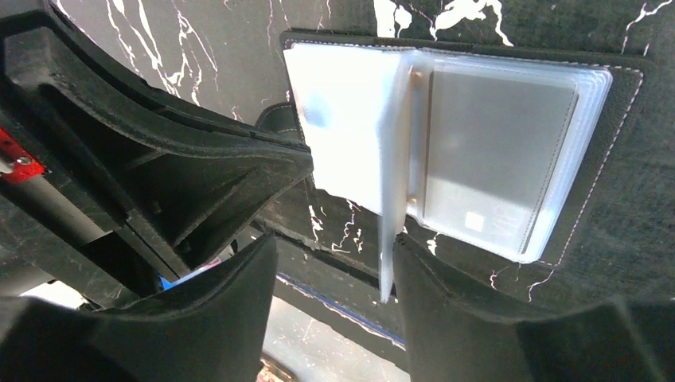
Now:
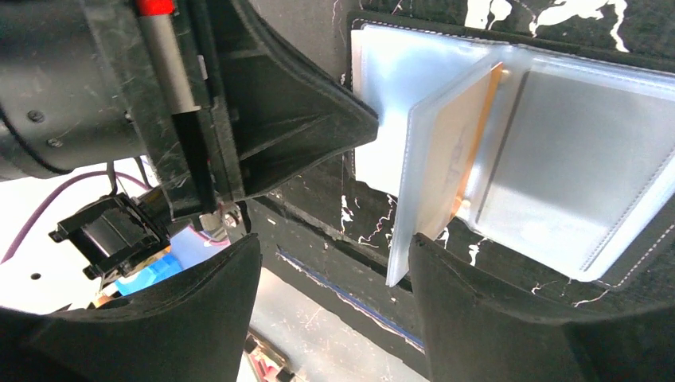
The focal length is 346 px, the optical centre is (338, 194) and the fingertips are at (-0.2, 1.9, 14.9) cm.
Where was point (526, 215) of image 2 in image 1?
[463, 205]
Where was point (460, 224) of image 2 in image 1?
[413, 221]
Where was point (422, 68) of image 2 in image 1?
[348, 78]
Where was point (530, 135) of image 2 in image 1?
[448, 130]
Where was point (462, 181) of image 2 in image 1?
[405, 180]
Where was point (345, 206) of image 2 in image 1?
[313, 215]
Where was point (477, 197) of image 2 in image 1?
[420, 193]
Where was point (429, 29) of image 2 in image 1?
[347, 42]
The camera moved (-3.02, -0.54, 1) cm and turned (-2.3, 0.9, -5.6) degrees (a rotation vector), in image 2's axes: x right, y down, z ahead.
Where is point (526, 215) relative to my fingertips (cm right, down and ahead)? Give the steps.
Same point in image 1: (463, 205)
Lens distortion: small
Corrected for the turn = (463, 205) rotated by (2.3, -0.9, 5.6) degrees = (456, 203)
Disparity in x = 456 − 526 = -70 px
Pixels from centre = 456 − 338 = 118 px
Depth = (focal length × move right − pixels from centre × move ahead) ÷ disparity = (346 × (-3.02) − 118 × 1) ÷ (-70) = (-1044.92 − 118) ÷ (-70) = -1162.92 ÷ (-70) = 16.6 cm
Right of the camera = (x − centre x) × depth ÷ focal length = (526 − 338) × 16.6 ÷ 346 = 9.0 cm
Down from the camera = (y − centre y) × depth ÷ focal length = (215 − 194) × 16.6 ÷ 346 = 1.0 cm
From the fingertips = (right, down, depth) − fingertips = (9.0, 1.0, 16.6) − (-0.2, 1.9, 14.9) = (9.2, -0.9, 1.7) cm
Would the fingertips close on that exact spot? no
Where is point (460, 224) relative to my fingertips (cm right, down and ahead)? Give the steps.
Same point in image 1: (413, 221)
Lens distortion: small
Corrected for the turn = (413, 221) rotated by (2.3, -0.9, 5.6) degrees = (405, 214)
Disparity in x = 405 − 460 = -55 px
Pixels from centre = 405 − 338 = 67 px
Depth = (focal length × move right − pixels from centre × move ahead) ÷ disparity = (346 × (-3.02) − 67 × 1) ÷ (-55) = (-1044.92 − 67) ÷ (-55) = -1111.92 ÷ (-55) = 20.2 cm
Right of the camera = (x − centre x) × depth ÷ focal length = (460 − 338) × 20.2 ÷ 346 = 7.1 cm
Down from the camera = (y − centre y) × depth ÷ focal length = (224 − 194) × 20.2 ÷ 346 = 1.8 cm
From the fingertips = (right, down, depth) − fingertips = (7.1, 1.8, 20.2) − (-0.2, 1.9, 14.9) = (7.3, -0.1, 5.3) cm
Would the fingertips close on that exact spot? no
